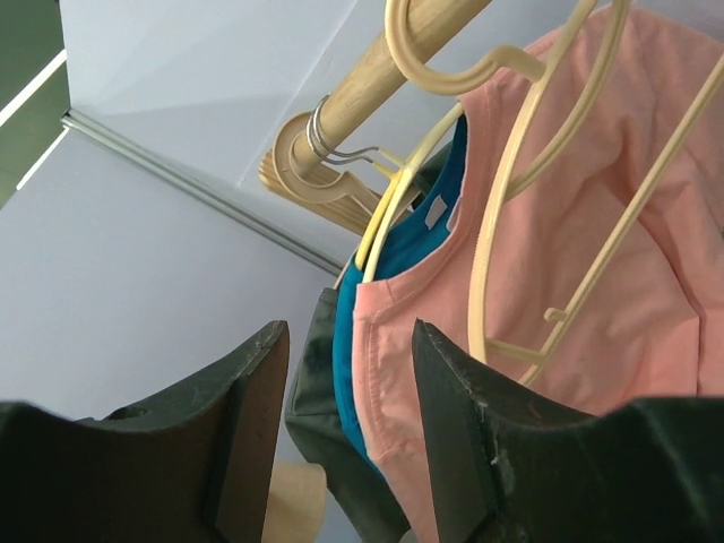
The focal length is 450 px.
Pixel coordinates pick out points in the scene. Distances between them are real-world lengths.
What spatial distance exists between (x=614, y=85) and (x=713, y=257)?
182 millimetres

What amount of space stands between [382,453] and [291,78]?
0.523 metres

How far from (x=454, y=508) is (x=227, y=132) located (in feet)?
2.630

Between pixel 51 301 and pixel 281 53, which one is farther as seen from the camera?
pixel 51 301

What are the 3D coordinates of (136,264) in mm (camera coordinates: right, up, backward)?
(-438, 25, -881)

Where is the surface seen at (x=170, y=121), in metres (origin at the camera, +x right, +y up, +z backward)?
(-0.342, 0.286, -0.814)

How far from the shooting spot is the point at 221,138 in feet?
2.652

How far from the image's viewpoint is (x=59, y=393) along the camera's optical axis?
0.768 metres

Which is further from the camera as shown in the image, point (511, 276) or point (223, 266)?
point (223, 266)

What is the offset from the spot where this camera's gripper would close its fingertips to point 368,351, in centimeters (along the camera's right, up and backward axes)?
(1.2, -4.1, -20.3)

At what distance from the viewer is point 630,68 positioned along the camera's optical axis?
355mm

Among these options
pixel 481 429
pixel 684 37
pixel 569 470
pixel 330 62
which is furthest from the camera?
pixel 330 62

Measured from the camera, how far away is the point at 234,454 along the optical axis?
84mm

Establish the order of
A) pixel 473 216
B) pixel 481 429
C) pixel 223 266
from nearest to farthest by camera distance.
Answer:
pixel 481 429
pixel 473 216
pixel 223 266

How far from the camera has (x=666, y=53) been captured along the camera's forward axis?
36.8 centimetres

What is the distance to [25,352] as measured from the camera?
2.494ft

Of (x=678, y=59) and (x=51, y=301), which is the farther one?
(x=51, y=301)

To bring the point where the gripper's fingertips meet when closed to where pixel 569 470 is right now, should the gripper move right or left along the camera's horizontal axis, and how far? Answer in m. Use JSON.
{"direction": "right", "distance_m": 0.026}

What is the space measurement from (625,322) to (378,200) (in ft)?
0.840

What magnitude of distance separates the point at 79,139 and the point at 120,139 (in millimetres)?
78

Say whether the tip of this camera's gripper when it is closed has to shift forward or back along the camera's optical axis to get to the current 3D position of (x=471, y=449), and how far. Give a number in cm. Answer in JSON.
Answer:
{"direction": "back", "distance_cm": 7.3}

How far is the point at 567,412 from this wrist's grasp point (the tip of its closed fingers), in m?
0.085

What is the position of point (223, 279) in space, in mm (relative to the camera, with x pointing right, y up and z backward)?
(-284, -7, -954)

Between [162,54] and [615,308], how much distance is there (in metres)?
0.707

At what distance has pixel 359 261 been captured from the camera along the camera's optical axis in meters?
0.356

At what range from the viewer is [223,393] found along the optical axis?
0.276 ft

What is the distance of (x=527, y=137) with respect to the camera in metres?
0.344
